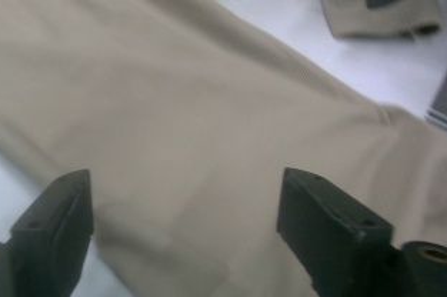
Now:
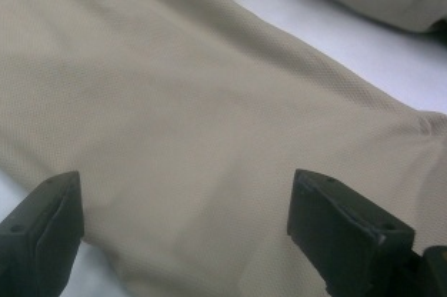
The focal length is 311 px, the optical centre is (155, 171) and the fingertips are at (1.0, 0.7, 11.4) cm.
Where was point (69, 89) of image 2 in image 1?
[59, 76]
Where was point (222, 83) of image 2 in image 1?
[201, 75]
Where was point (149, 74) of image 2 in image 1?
[134, 66]
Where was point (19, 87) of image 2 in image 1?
[12, 73]
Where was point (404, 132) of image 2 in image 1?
[364, 121]
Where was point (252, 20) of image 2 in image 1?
[231, 19]
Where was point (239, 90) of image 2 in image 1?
[216, 81]
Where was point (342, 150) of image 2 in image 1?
[308, 138]
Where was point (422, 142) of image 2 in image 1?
[380, 131]
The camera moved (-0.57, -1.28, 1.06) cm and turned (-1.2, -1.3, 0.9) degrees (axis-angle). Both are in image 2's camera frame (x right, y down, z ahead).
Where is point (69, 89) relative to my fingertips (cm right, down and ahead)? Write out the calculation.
In image 1: (59, 76)
Lens distortion: small
With the camera's turn undone = (59, 76) rotated by (1.2, 1.3, -0.9) degrees = (65, 71)
Shift in y = 71 − 89 = -18 px
Pixels from centre = 71 − 171 = -100 px
Depth = (focal length × move down − pixels from centre × move ahead) / shift = (311 × (-1.28) − (-100) × 1.06) / (-18) = (-398.08 − (-106)) / (-18) = -292.08 / (-18) = 16.2 cm
Right of the camera = (x − centre x) × depth / focal length = (69 − 155) × 16.2 / 311 = -4.5 cm
Down from the camera = (y − centre y) × depth / focal length = (89 − 171) × 16.2 / 311 = -4.3 cm
From the fingertips = (right, down, depth) − fingertips = (-4.5, -4.3, 16.2) − (1.0, 0.7, 11.4) = (-5.5, -5.0, 4.8) cm
Between the fingers? no
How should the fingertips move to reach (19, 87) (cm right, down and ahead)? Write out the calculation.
In image 1: (12, 73)
Lens distortion: small
With the camera's turn undone = (12, 73) rotated by (1.2, 1.3, -0.9) degrees = (18, 69)
Shift in y = 69 − 87 = -18 px
Pixels from centre = 69 − 171 = -102 px
Depth = (focal length × move down − pixels from centre × move ahead) / shift = (311 × (-1.28) − (-102) × 1.06) / (-18) = (-398.08 − (-108.12)) / (-18) = -289.96 / (-18) = 16.1 cm
Right of the camera = (x − centre x) × depth / focal length = (19 − 155) × 16.1 / 311 = -7.0 cm
Down from the camera = (y − centre y) × depth / focal length = (87 − 171) × 16.1 / 311 = -4.3 cm
From the fingertips = (right, down, depth) − fingertips = (-7.0, -4.3, 16.1) − (1.0, 0.7, 11.4) = (-8.0, -5.0, 4.7) cm
Between the fingers? no
